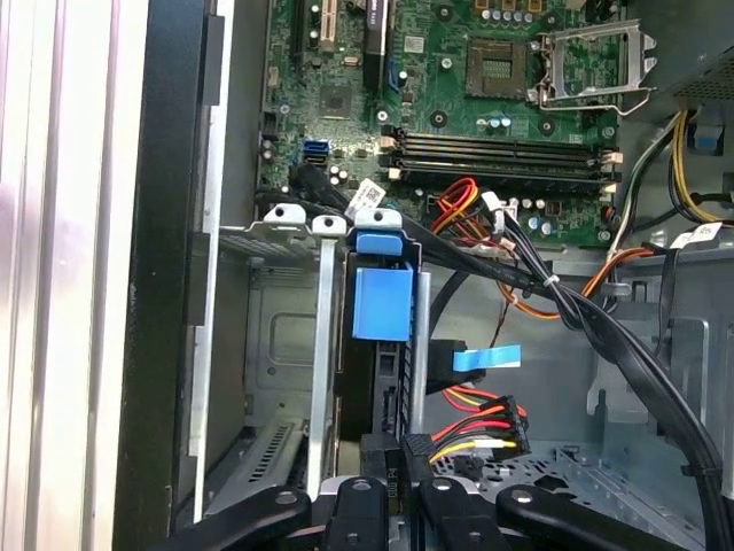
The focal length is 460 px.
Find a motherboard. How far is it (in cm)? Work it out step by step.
Location: (404, 94)
Edges: (263, 113), (616, 124)
Size in pixels = √((616 - 263)² + (124 - 113)²) = 353 px
Real size ≈ 24.1 cm
Depth = focal length × real size / size in pixels = 460 × 24.1 / 353 = 31.4 cm
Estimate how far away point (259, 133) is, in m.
0.29
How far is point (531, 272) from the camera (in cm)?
26.7
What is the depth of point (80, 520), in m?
0.32
